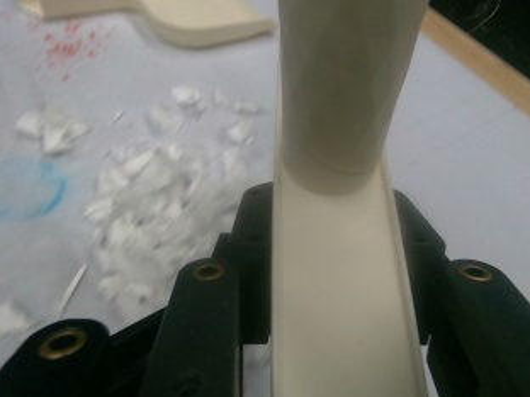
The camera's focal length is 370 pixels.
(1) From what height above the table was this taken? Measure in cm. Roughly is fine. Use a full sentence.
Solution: The camera is 19cm above the table.
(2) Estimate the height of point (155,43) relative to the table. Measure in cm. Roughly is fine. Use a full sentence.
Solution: Relative to the table, the height of point (155,43) is 0cm.
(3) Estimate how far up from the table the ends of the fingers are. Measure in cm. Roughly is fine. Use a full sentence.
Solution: To bring its tips level with the table, the hand must descend 9cm.
